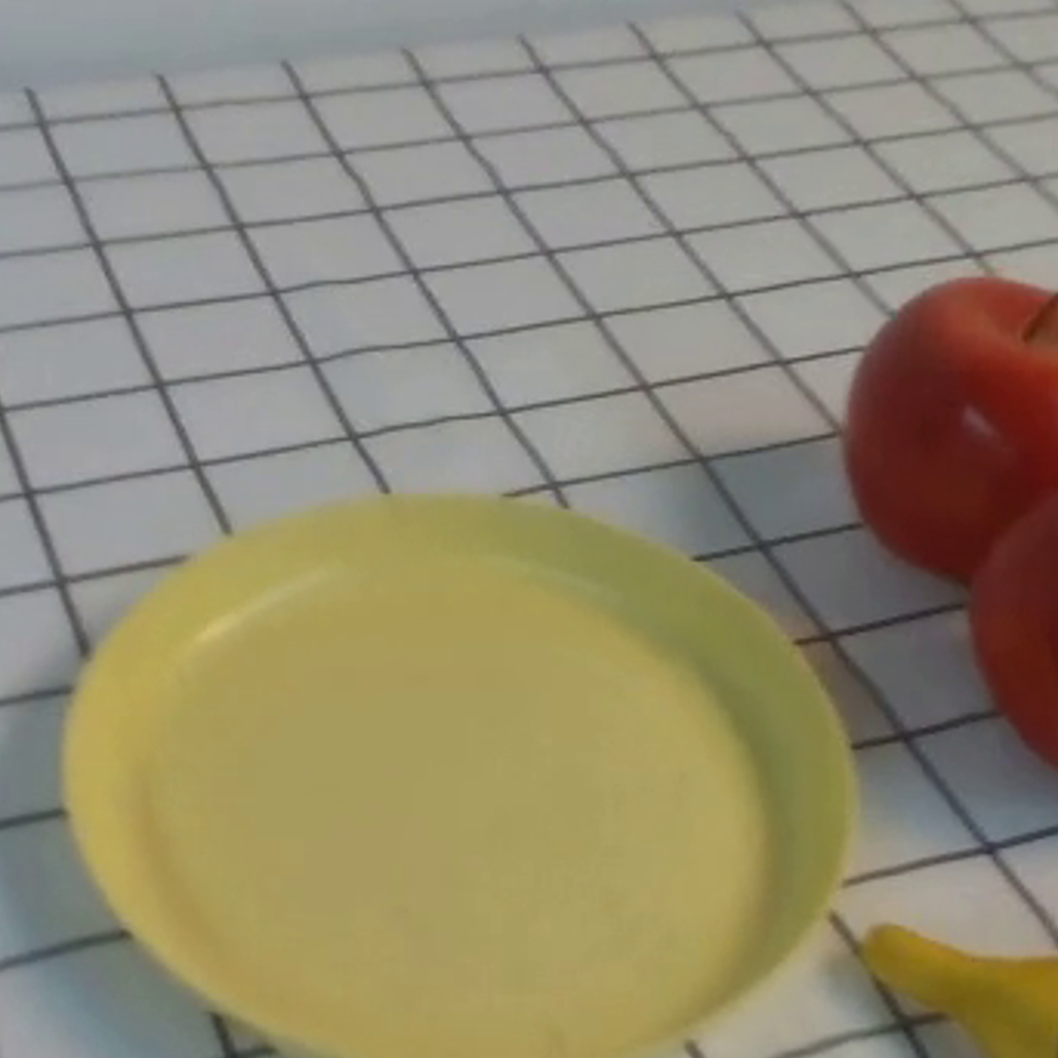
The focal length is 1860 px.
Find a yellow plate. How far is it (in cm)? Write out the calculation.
Pixel: (458, 785)
Opposite edges: (66, 792), (855, 792)
Span in the image = 855 - 66 = 789 px
Physical span ≈ 18.5 cm
Distance from the camera = focal length · physical span / span in the image = 1860 · 18.5 / 789 = 43.6 cm
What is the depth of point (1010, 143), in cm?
69.0
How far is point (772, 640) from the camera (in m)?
0.476
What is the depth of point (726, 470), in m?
0.554
